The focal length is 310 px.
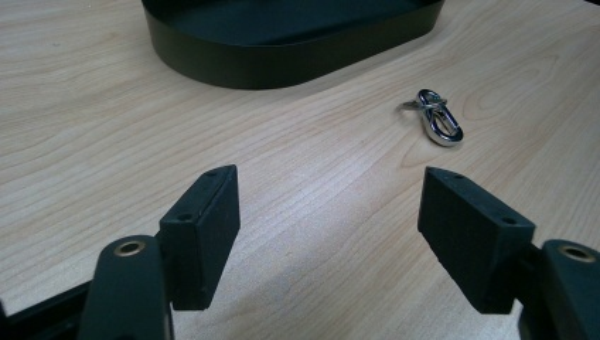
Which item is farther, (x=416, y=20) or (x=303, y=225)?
(x=416, y=20)

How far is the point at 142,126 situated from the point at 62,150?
0.039 m

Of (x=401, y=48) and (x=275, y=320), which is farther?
(x=401, y=48)

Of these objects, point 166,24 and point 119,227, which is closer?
point 119,227

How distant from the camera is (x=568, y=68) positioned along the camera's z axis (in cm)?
27.8

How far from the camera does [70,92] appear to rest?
0.605ft

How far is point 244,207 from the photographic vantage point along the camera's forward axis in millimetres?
144

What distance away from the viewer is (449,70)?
0.253 meters

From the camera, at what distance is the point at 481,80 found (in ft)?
0.815

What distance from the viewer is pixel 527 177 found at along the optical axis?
0.178m

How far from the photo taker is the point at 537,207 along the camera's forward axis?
0.534ft

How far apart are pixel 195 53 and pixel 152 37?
0.162 ft

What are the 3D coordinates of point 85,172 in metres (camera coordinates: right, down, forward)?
(-0.104, 0.001, 0.148)

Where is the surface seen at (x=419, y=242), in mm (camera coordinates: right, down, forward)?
(56, 34, 141)

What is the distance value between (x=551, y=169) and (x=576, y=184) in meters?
0.015

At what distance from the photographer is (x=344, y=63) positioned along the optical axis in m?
0.234

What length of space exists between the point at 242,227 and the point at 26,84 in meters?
0.168
